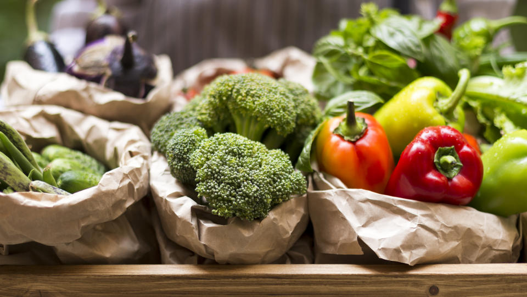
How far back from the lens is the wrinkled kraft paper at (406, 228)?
447 mm
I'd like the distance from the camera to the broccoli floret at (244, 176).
448 mm
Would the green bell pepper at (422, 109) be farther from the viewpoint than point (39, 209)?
yes
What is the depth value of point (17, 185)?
441 mm
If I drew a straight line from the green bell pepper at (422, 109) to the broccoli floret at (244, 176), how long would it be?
197 mm
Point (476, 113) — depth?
590 mm
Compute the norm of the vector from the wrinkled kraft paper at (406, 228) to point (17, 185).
324 mm
